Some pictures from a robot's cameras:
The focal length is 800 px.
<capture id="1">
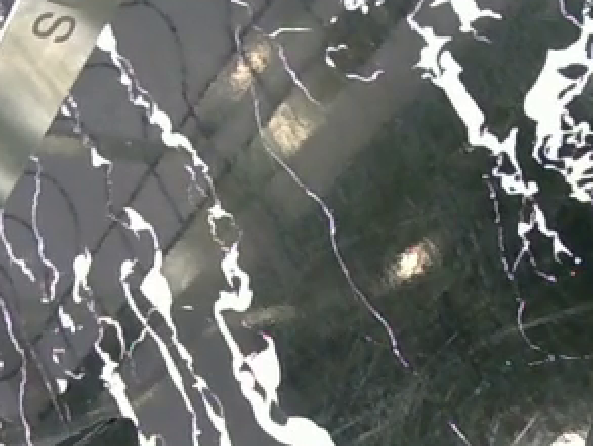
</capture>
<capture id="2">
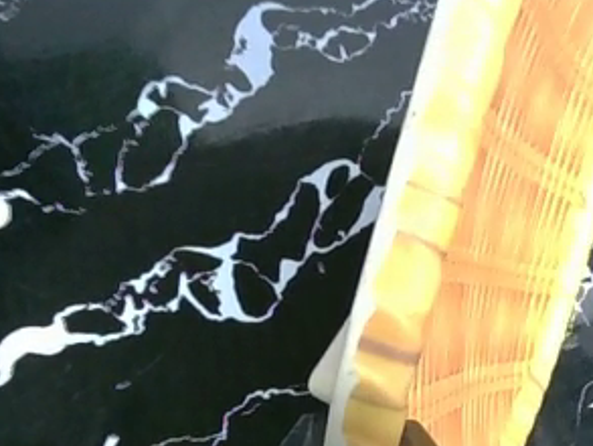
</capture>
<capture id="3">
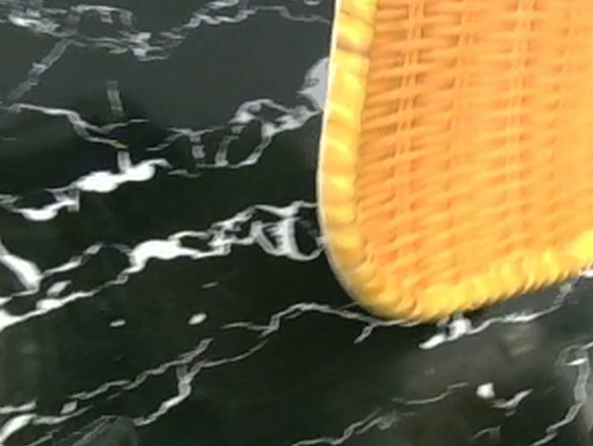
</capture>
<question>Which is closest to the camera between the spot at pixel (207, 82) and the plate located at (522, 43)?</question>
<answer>the plate located at (522, 43)</answer>
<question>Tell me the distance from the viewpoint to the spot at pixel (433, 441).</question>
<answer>32.7 cm</answer>
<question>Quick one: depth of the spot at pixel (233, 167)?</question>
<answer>34.4 cm</answer>
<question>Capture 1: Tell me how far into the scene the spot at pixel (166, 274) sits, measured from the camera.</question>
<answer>31.4 cm</answer>
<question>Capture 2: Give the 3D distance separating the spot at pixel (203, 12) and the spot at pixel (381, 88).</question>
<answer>6.6 cm</answer>
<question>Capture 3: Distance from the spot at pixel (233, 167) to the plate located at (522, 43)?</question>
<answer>13.0 cm</answer>
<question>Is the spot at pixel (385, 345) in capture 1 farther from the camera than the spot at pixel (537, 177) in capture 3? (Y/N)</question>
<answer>N</answer>
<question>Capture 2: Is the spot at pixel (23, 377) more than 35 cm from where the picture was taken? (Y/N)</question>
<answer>N</answer>
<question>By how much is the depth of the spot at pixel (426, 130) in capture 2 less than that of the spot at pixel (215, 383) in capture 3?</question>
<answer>19.4 cm</answer>
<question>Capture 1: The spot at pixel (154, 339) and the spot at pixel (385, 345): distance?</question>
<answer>11.0 cm</answer>
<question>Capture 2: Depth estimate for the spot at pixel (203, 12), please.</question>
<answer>25.5 cm</answer>
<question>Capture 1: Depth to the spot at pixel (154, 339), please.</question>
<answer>31.8 cm</answer>
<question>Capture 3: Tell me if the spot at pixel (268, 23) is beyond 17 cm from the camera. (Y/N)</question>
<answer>Y</answer>
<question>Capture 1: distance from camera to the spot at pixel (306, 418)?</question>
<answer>26.8 cm</answer>
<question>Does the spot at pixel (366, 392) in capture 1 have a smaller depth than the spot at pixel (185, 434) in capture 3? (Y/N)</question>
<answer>Y</answer>
